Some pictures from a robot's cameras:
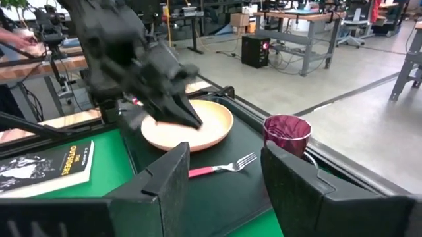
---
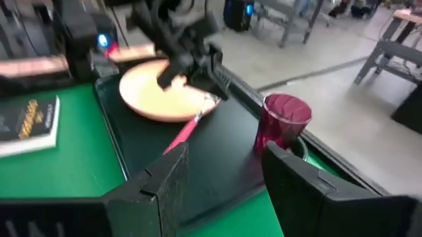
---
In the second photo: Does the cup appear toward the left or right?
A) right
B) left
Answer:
A) right
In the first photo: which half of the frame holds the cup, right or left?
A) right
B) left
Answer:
A) right
